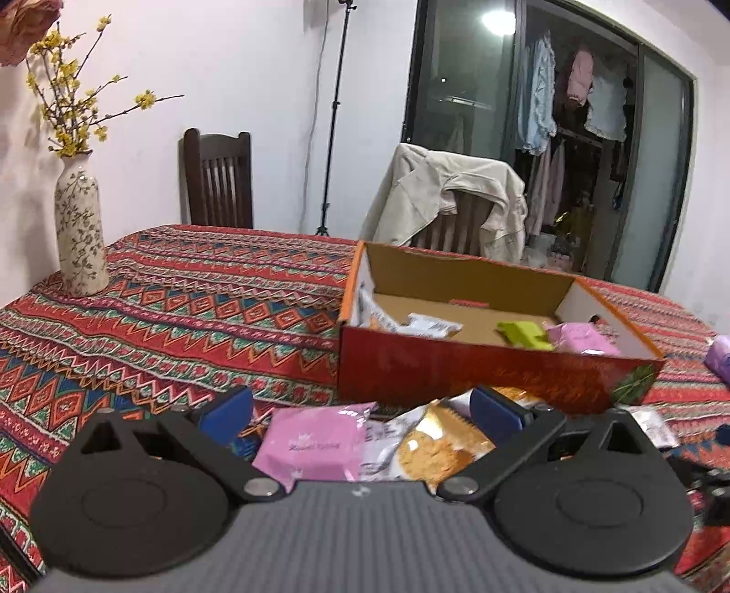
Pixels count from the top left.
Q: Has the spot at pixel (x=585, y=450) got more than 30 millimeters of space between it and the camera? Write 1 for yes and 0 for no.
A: 1
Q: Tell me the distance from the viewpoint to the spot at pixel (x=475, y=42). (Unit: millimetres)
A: Looks like 1557 millimeters.
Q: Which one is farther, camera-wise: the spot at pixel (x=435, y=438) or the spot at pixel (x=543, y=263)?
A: The spot at pixel (x=543, y=263) is the more distant one.
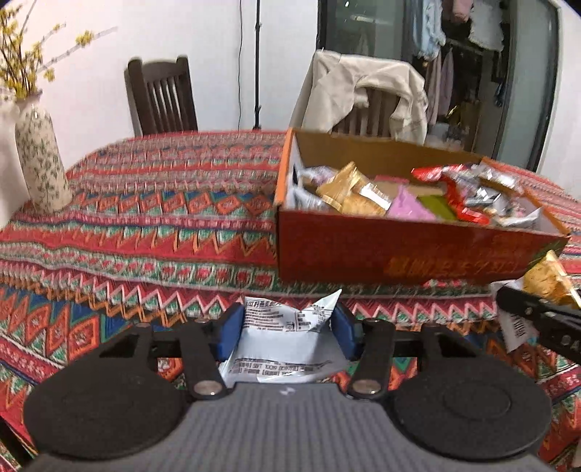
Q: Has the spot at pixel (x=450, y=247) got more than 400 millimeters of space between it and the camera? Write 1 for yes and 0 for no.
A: 0
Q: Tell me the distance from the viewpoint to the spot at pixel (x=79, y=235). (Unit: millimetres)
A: Looks like 256 millimeters.
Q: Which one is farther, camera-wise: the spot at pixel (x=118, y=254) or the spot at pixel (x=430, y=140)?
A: The spot at pixel (x=430, y=140) is the more distant one.
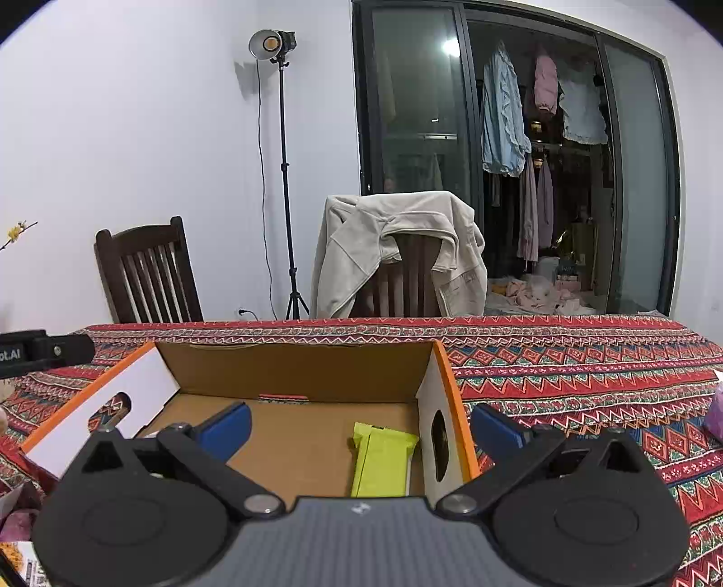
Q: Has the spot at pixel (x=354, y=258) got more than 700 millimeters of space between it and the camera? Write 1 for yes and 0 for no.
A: 1
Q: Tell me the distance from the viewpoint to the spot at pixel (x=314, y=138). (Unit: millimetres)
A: Looks like 1571 millimeters.
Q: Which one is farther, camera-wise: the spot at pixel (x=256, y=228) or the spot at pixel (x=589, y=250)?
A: The spot at pixel (x=589, y=250) is the more distant one.
